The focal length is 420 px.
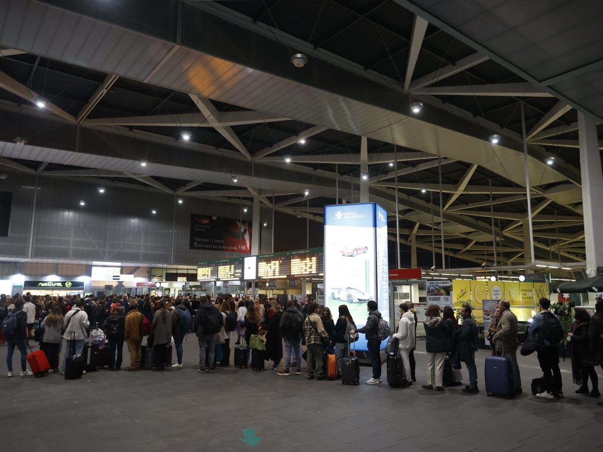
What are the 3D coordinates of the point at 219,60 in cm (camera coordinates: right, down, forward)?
(-169, -342, 875)

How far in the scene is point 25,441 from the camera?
15.6 feet

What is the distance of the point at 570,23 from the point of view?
164 inches

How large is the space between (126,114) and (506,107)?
12864 mm

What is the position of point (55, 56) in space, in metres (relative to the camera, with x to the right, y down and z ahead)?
(-4.96, -3.42, 8.56)

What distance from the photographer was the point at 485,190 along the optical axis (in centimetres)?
2025

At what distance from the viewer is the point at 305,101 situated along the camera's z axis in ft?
34.9

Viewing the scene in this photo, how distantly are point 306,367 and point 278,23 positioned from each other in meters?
7.60

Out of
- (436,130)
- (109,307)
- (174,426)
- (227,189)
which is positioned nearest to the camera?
(174,426)

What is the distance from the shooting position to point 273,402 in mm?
6555

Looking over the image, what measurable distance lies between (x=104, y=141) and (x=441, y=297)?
526 inches

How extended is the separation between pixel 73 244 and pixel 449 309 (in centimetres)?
2364

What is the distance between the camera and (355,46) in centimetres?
1020

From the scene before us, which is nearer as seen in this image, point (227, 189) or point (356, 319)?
point (356, 319)

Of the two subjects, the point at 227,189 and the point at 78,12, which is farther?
the point at 227,189

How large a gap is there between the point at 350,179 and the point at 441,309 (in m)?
9.79

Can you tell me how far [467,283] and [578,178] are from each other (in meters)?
7.21

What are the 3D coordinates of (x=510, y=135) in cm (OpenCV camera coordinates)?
(700, -305, 1422)

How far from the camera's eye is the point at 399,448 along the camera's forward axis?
4546 millimetres

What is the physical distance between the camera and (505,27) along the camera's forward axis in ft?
13.9

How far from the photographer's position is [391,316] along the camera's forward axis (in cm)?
1231

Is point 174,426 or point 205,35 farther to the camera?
point 205,35

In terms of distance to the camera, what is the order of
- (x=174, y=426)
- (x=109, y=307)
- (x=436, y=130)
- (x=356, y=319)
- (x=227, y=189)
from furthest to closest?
(x=227, y=189) → (x=109, y=307) → (x=436, y=130) → (x=356, y=319) → (x=174, y=426)
